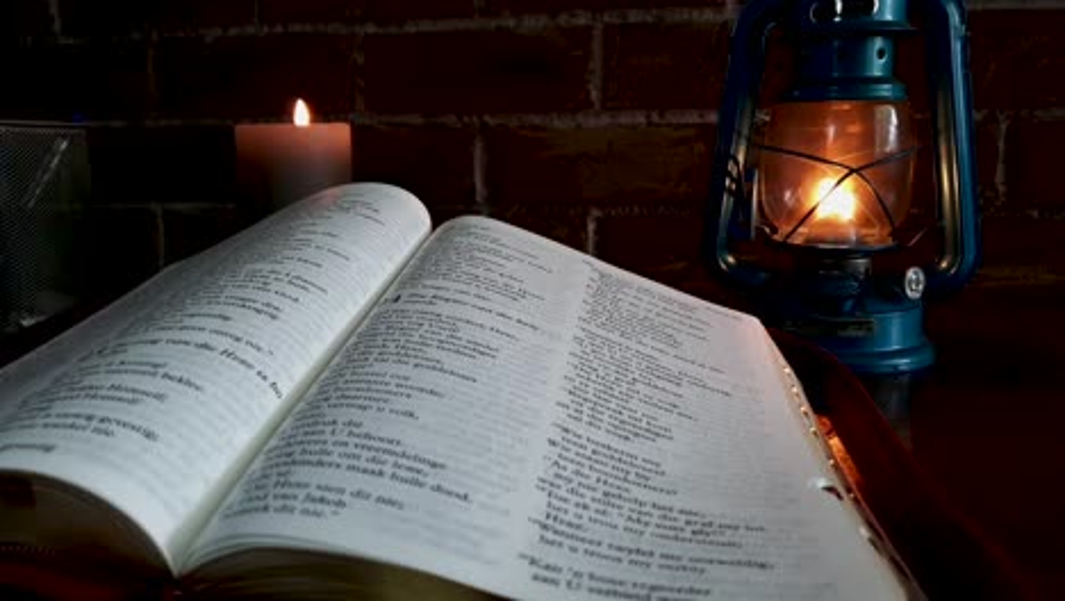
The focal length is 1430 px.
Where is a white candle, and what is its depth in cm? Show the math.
Pixel: (292, 158)
Opposite edges: (237, 167), (349, 146)
Span in pixels = sqrt((349 - 237)^2 + (167 - 146)^2) = 114 px
Actual span: about 8.2 cm
Depth = focal length * actual span / span in pixels = 1430 * 8.2 / 114 = 102.9 cm
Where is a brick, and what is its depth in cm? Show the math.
Pixel: (476, 71)
Opposite edges: (362, 73), (588, 69)
Span in pixels = sqrt((588 - 362)^2 + (73 - 69)^2) = 226 px
Actual span: about 19.0 cm
Depth = focal length * actual span / span in pixels = 1430 * 19.0 / 226 = 120.2 cm
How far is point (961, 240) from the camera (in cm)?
93.1
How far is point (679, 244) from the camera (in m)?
1.222
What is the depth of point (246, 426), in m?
0.709
